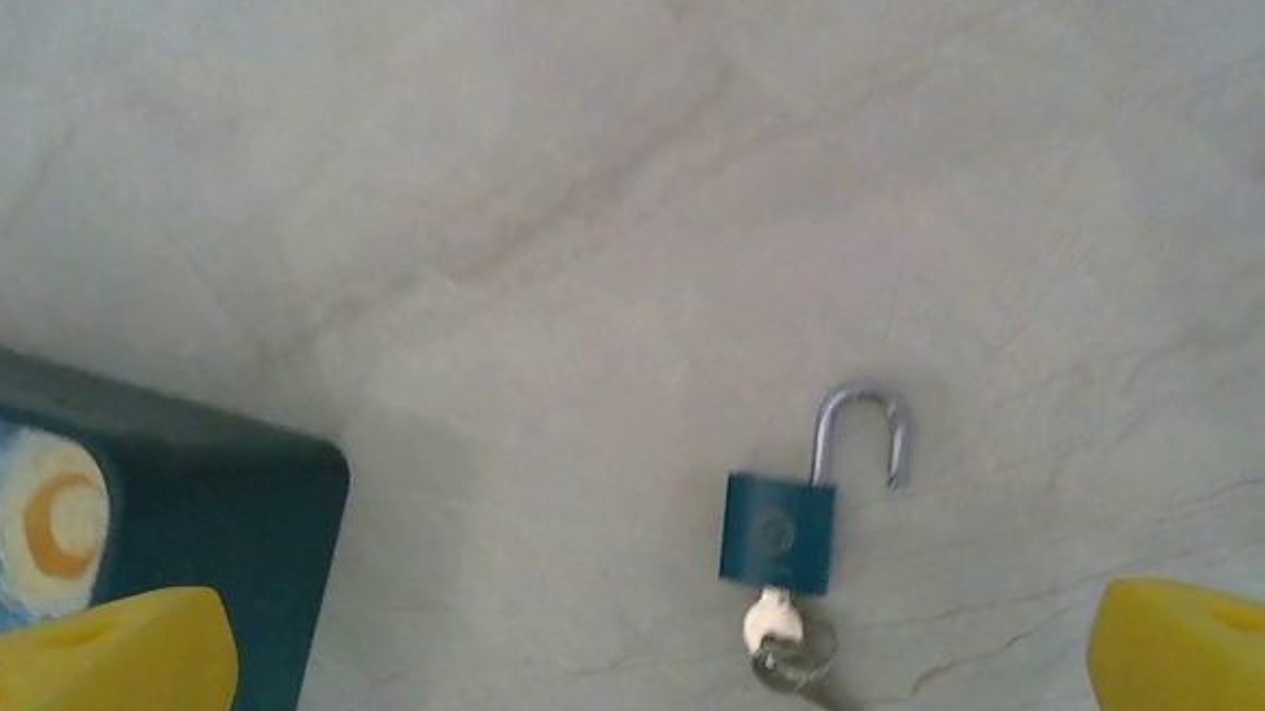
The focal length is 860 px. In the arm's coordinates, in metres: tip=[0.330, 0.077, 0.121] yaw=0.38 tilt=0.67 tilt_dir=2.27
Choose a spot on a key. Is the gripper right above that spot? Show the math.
Key: at (781, 668)
Where the gripper would land: (774, 536)
Gap right in the image ≈ 0.001 m
Gap up in the image ≈ -0.030 m
Image right, in the arm's axes = (cos(yaw), sin(yaw)) = (cos(0.38), sin(0.38)) = (0.929, 0.371)
Image up, in the arm's axes = (-sin(yaw), cos(yaw)) = (-0.371, 0.929)
Move = gap right * image right + gap up * image up = 0.001 * (0.929, 0.371) + (-0.030) * (-0.371, 0.929) = (0.012, -0.027) m
New position = tip + move = (0.330, 0.077) + (0.012, -0.027) = (0.342, 0.050) m
Distance to move = sqrt(0.012^2 + (-0.027)^2) = 0.030 m
Lined up (within 0.02 m)? 0.030 >= 0.02, so no
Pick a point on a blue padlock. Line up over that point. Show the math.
Blue padlock: at (777, 522)
Where the gripper would land: (774, 536)
Gap right in the image ≈ 0.001 m
Gap up in the image ≈ 0.004 m
Image right, in the arm's axes = (cos(yaw), sin(yaw)) = (cos(0.38), sin(0.38)) = (0.929, 0.371)
Image up, in the arm's axes = (-sin(yaw), cos(yaw)) = (-0.371, 0.929)
Move = gap right * image right + gap up * image up = 0.001 * (0.929, 0.371) + 0.004 * (-0.371, 0.929) = (-0.001, 0.004) m
New position = tip + move = (0.330, 0.077) + (-0.001, 0.004) = (0.329, 0.081) m
Distance to move = sqrt((-0.001)^2 + 0.004^2) = 0.004 m
Already lined up (within 0.02 m)? 0.004 < 0.02, so yes
